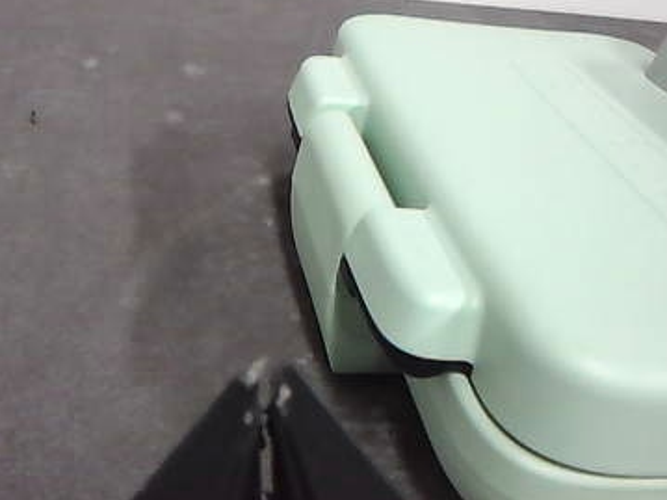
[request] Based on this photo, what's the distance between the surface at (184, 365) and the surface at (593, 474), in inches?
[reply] 5.7
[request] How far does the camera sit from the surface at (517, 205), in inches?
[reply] 10.5
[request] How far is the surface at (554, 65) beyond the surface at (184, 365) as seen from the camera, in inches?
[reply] 3.0
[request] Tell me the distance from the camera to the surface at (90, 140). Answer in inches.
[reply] 16.8
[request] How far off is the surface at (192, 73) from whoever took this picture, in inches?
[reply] 20.4
